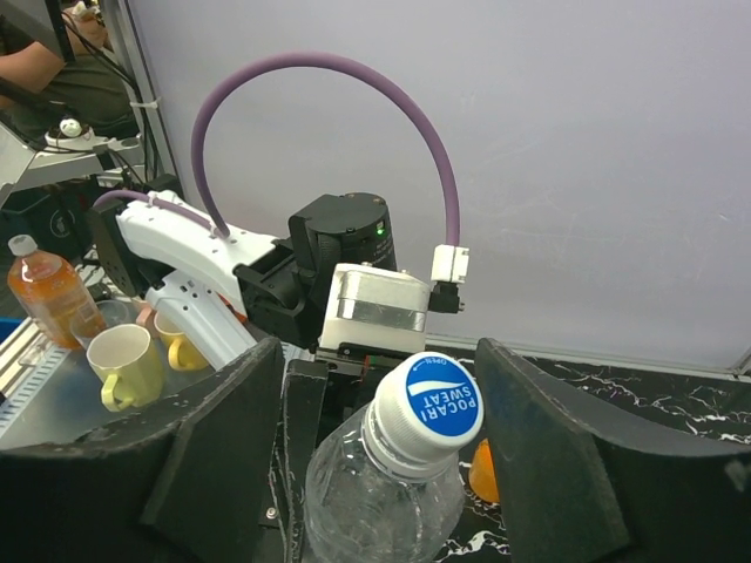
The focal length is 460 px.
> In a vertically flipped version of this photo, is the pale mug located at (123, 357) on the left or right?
left
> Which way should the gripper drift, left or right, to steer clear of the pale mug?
right
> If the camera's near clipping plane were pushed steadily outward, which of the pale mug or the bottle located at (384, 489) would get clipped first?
the bottle
